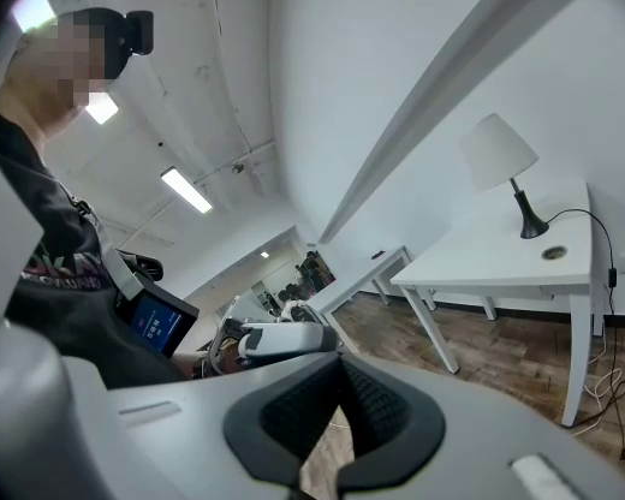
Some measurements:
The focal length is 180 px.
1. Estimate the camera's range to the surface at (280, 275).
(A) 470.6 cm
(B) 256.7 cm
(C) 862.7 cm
A
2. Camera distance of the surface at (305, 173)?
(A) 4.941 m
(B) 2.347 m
B
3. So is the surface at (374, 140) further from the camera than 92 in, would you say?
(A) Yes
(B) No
B
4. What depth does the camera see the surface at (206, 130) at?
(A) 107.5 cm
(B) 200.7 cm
B
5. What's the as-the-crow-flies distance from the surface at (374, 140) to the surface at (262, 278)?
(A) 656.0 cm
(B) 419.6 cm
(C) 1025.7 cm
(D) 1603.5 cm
B
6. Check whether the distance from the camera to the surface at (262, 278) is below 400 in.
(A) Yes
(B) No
A
